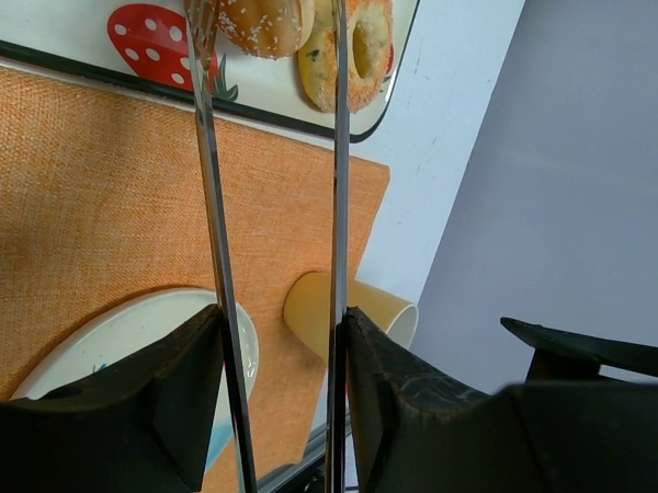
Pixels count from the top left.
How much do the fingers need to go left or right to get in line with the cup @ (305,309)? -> right 1.0 centimeters
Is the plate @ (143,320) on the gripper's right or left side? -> left
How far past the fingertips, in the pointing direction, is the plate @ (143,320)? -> around 5.8 centimeters
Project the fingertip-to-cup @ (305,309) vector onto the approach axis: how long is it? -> around 13.1 centimeters
